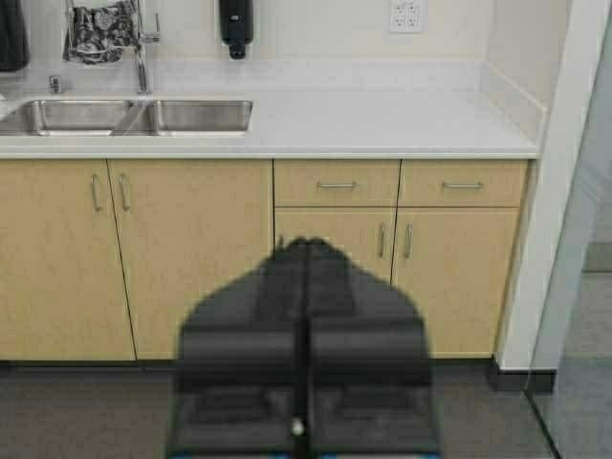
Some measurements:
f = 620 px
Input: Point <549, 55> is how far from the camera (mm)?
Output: Approximately 1523 millimetres.
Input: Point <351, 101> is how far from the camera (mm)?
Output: Approximately 1883 millimetres.
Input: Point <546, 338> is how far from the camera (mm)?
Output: Approximately 1758 millimetres.
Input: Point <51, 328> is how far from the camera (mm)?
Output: Approximately 1763 millimetres.
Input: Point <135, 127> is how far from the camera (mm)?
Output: Approximately 1722 millimetres.
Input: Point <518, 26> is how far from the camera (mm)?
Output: Approximately 1718 millimetres.
